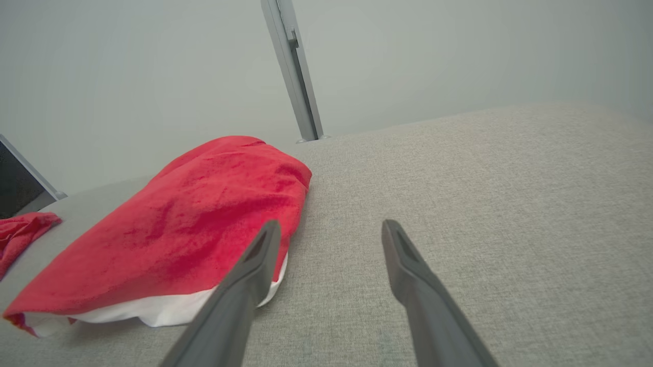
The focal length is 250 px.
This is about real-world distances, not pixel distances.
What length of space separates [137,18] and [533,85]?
38.36 inches

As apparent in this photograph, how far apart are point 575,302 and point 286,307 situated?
0.175 m

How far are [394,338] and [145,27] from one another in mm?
819

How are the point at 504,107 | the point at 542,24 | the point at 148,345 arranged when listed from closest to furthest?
the point at 148,345 → the point at 504,107 → the point at 542,24

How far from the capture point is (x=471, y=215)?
0.678 feet

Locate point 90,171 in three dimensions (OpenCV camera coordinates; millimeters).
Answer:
(-818, -114, 848)

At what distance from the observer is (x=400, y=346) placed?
13.9 cm

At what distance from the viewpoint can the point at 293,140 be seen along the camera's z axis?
748 millimetres

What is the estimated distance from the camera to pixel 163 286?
0.619ft

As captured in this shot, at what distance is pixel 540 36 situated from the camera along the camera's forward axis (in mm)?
541

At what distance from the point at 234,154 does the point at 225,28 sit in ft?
1.752

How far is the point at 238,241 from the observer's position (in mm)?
203

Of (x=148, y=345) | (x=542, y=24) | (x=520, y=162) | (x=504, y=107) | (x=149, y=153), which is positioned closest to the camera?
(x=148, y=345)

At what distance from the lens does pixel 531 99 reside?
24.47 inches

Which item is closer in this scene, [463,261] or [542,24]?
[463,261]

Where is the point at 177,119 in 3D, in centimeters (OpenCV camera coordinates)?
(-43.2, -24.6, 72.4)

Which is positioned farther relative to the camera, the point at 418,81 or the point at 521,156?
the point at 418,81

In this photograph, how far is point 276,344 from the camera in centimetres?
15.3

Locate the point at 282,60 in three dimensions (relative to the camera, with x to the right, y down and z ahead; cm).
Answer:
(-10.7, -35.7, 62.2)

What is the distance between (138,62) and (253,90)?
30.1cm

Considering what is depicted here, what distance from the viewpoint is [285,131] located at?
0.731 m

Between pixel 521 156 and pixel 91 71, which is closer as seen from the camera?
pixel 521 156

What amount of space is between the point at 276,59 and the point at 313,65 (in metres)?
0.093
